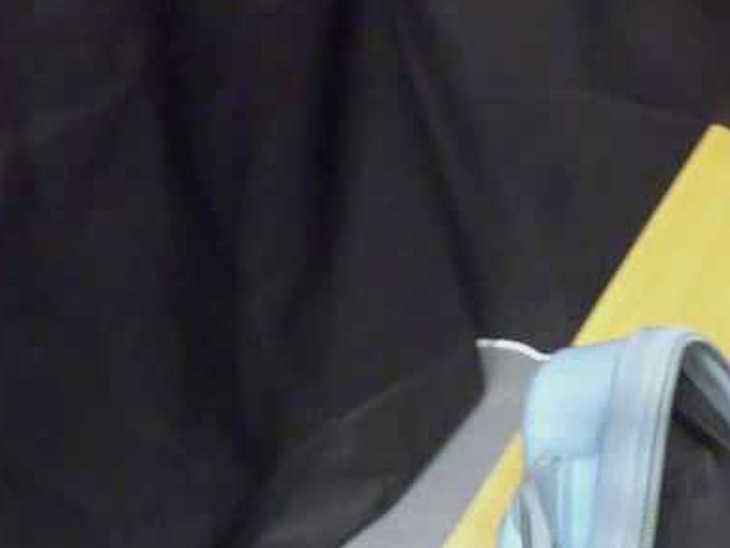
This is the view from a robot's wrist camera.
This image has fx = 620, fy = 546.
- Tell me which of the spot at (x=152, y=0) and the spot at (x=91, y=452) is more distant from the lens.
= spot at (x=91, y=452)
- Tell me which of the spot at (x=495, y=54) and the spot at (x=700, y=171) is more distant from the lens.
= spot at (x=495, y=54)
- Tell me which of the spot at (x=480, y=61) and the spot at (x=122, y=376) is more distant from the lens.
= spot at (x=480, y=61)
